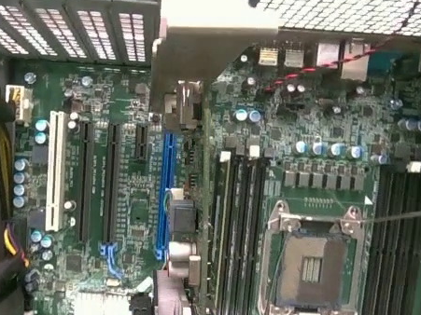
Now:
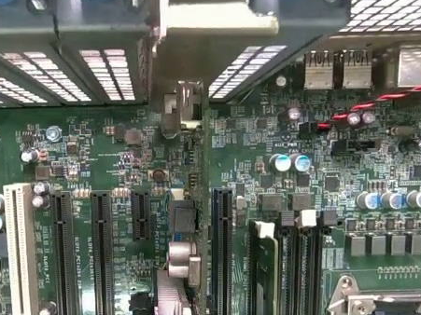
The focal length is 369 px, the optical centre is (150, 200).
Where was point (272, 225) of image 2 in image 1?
[229, 153]
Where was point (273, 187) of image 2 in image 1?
[235, 133]
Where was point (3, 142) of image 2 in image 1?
[51, 84]
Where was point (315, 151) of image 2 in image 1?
[266, 110]
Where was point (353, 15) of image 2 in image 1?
[281, 14]
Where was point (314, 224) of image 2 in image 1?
[257, 155]
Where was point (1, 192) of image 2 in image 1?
[47, 117]
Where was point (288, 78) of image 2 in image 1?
[248, 56]
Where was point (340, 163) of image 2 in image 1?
[282, 120]
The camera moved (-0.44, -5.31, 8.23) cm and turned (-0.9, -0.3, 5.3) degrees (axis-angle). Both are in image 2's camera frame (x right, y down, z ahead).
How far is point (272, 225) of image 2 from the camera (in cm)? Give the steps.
In image 1: (229, 153)
Lens distortion: small
With the camera's turn undone = (229, 153) rotated by (0.9, 0.3, -5.3) degrees = (226, 140)
Parallax in y = 140 - 225 = -85 px
Pixels from centre = 140 - 200 = -60 px
Depth = (focal length · move down - pixels from centre · move ahead) / parallax = (369 · (-5.31) - (-60) · 8.23) / (-85) = (-1959.39 - (-493.8)) / (-85) = -1465.59 / (-85) = 17.2 cm
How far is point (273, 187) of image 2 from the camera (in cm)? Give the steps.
In image 1: (235, 133)
Lens distortion: small
With the camera's turn undone = (235, 133) rotated by (0.9, 0.3, -5.3) degrees = (230, 119)
Parallax in y = 119 - 187 = -68 px
Pixels from centre = 119 - 200 = -81 px
Depth = (focal length · move down - pixels from centre · move ahead) / parallax = (369 · (-5.31) - (-81) · 8.23) / (-68) = (-1959.39 - (-666.63)) / (-68) = -1292.76 / (-68) = 19.0 cm
